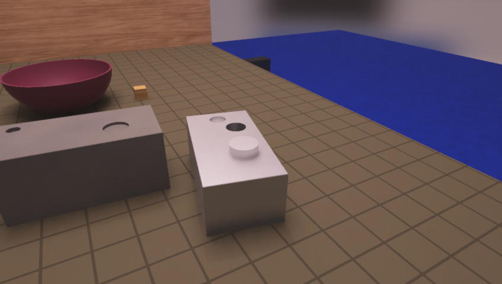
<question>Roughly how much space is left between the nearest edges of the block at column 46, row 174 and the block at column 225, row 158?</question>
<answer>2.9cm.</answer>
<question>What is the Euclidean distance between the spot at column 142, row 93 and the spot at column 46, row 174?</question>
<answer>32.9cm.</answer>
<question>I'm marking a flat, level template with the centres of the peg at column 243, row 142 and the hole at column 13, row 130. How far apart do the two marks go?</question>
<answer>24.3cm.</answer>
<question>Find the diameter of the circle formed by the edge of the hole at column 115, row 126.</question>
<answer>2.7cm.</answer>
